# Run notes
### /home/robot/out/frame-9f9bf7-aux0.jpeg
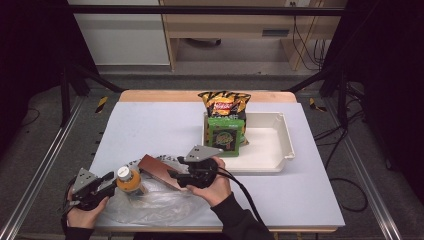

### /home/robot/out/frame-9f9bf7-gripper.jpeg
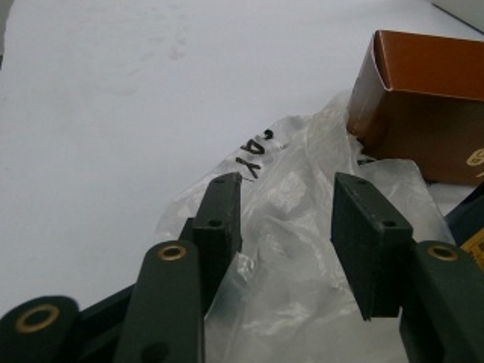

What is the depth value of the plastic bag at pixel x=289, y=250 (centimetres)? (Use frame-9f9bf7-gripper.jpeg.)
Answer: Approx. 12.6cm
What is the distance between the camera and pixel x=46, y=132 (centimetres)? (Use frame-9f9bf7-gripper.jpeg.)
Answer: Approx. 19.4cm
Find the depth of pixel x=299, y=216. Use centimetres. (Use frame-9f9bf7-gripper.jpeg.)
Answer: Approx. 14.1cm
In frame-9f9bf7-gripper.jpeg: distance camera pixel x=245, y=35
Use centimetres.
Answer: Approx. 27.8cm
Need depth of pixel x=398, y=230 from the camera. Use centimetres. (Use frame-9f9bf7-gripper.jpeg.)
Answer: Approx. 6.9cm
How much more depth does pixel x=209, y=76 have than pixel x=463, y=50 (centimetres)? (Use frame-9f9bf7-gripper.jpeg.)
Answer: Approx. 8.7cm
